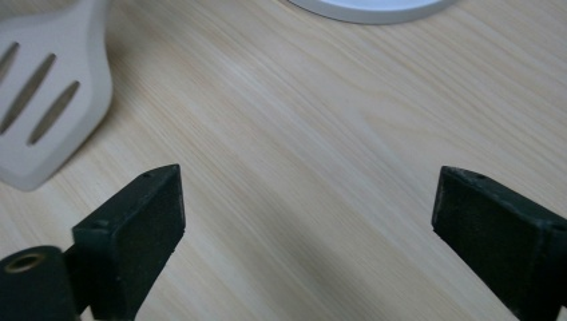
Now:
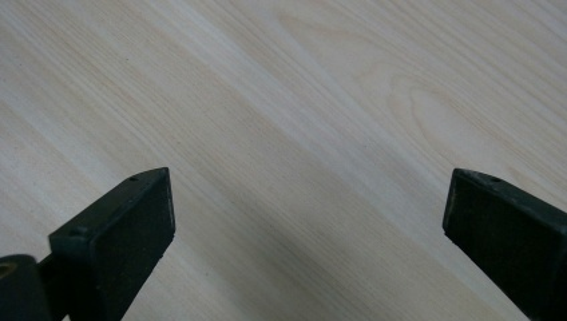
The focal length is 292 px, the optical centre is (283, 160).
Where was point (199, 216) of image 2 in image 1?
[299, 303]
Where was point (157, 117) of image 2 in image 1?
[262, 209]
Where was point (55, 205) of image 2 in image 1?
[180, 286]
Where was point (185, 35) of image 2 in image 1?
[284, 135]
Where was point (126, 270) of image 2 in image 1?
on the gripper
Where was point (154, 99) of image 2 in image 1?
[260, 193]
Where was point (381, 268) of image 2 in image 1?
out of view
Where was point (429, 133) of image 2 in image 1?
hidden
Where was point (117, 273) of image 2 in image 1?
on the gripper
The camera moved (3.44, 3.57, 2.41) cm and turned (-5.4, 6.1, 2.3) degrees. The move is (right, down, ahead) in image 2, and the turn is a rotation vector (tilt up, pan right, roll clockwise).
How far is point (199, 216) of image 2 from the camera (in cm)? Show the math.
Match in image 1: (299, 303)
Lens distortion: small
Corrected for the turn = (299, 303) rotated by (5.4, -6.1, -2.3) degrees = (273, 270)
Parallax in x = 273 - 199 = 74 px
Pixels from centre = 273 - 283 = -10 px
Depth = (focal length · move right - pixels from centre · move ahead) / parallax = (292 · 3.44 - (-10) · 2.41) / 74 = (1004.48 - (-24.1)) / 74 = 1028.58 / 74 = 13.9 cm
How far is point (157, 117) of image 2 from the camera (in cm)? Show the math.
Match in image 1: (262, 209)
Lens distortion: small
Corrected for the turn = (262, 209) rotated by (5.4, -6.1, -2.3) degrees = (232, 183)
Parallax in x = 232 - 157 = 75 px
Pixels from centre = 232 - 283 = -51 px
Depth = (focal length · move right - pixels from centre · move ahead) / parallax = (292 · 3.44 - (-51) · 2.41) / 75 = (1004.48 - (-122.91)) / 75 = 1127.39 / 75 = 15.0 cm
